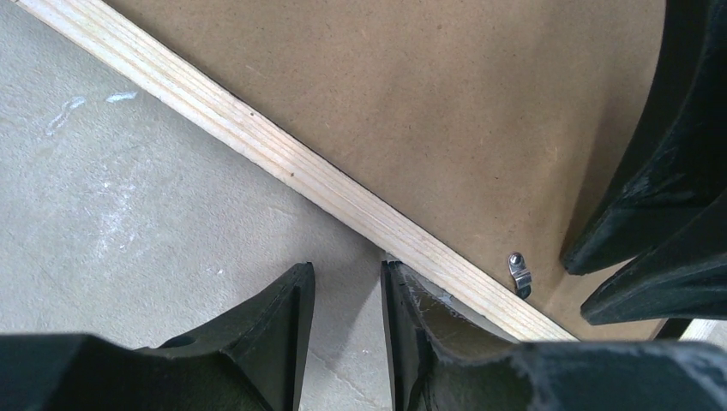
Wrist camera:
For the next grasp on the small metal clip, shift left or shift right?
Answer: right
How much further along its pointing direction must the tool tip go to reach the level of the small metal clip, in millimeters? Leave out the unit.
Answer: 12
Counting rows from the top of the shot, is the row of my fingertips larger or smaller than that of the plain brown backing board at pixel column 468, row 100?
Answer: larger
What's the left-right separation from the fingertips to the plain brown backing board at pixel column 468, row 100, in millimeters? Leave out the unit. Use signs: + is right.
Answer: 48
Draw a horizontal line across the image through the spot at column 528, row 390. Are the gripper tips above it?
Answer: yes
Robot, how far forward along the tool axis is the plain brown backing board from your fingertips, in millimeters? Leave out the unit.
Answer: 50
